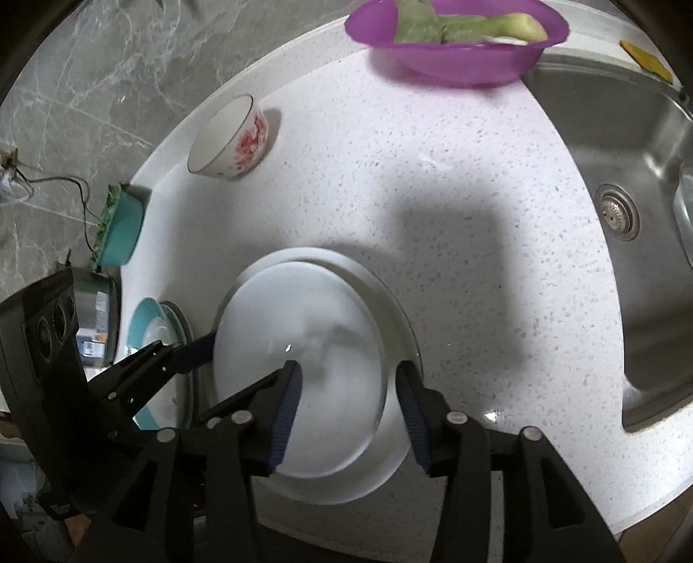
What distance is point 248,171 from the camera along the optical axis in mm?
287

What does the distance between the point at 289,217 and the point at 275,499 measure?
0.280 metres

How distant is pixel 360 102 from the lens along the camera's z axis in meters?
0.234

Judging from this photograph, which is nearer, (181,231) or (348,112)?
(348,112)

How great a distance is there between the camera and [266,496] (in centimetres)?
20.4

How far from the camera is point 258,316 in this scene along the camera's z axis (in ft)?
0.566

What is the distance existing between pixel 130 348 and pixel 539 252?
21.43 inches

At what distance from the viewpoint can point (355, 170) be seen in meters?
0.219

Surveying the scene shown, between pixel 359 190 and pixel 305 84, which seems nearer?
pixel 359 190

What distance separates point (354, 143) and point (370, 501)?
318mm

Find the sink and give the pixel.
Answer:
(640, 182)

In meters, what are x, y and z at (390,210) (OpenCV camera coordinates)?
(0.033, -0.070, 0.199)

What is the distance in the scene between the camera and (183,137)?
0.352m

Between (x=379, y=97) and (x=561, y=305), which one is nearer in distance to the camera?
(x=561, y=305)

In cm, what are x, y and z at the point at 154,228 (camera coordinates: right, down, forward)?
(-37.6, -13.8, 40.0)

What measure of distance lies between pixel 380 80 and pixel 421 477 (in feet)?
1.287

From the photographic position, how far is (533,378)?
0.137 meters

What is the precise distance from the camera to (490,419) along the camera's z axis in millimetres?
145
